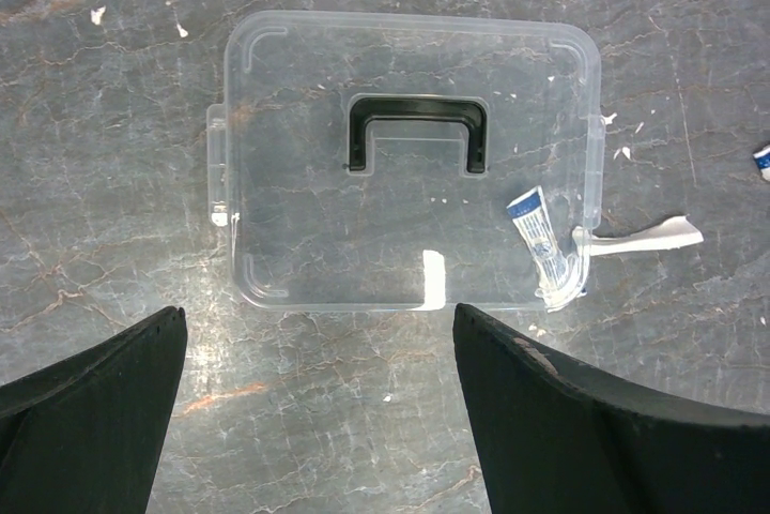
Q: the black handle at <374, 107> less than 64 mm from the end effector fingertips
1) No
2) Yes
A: 1)
